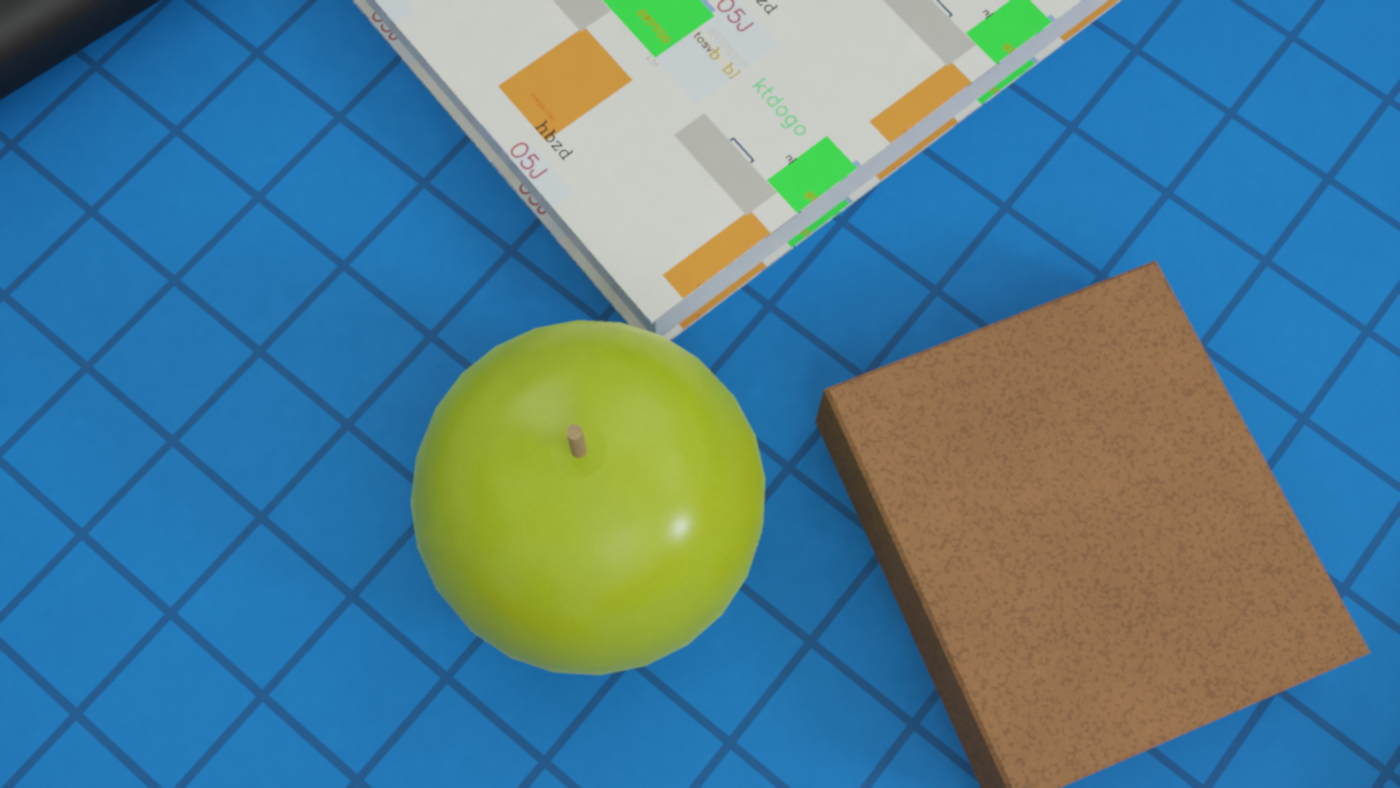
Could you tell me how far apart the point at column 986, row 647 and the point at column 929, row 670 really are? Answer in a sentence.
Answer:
The real-world distance between the point at column 986, row 647 and the point at column 929, row 670 is approximately 2.1 centimeters.
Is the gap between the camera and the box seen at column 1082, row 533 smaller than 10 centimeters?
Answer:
no
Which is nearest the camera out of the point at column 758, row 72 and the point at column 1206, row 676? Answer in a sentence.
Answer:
Depth-wise, of the point at column 758, row 72 and the point at column 1206, row 676, the nearer is the point at column 1206, row 676.
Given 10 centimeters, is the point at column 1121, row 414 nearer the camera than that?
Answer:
no
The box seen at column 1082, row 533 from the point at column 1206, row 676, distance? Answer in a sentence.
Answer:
Taking depth into account, the box seen at column 1082, row 533 and the point at column 1206, row 676 are 3.3 centimeters apart.
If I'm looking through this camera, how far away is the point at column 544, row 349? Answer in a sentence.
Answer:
The point at column 544, row 349 has a depth from the camera of 25.5 centimeters.
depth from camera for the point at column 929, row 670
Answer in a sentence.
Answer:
The camera depth at the point at column 929, row 670 is 28.8 centimeters.
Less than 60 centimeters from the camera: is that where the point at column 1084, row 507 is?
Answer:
yes
